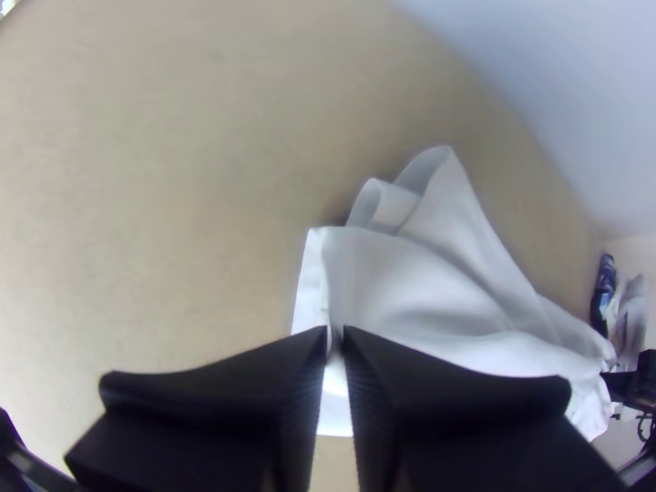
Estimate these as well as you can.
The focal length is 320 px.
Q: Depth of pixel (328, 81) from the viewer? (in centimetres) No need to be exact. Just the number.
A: 19
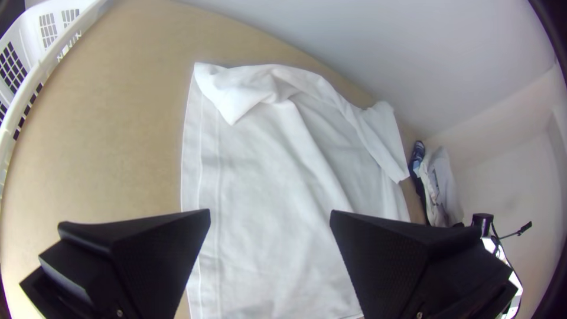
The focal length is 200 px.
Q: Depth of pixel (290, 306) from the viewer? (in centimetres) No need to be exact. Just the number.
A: 23
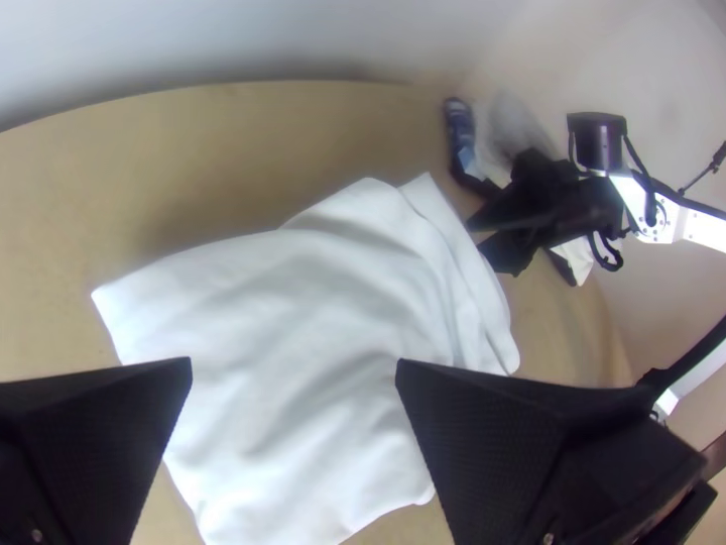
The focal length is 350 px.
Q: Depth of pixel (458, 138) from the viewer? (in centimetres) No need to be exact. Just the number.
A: 49
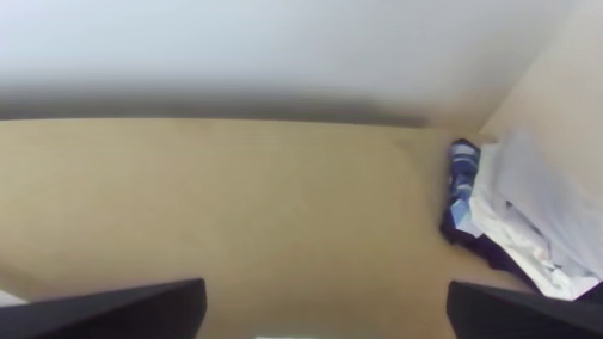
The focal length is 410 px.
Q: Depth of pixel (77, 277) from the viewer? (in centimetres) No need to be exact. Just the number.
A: 28
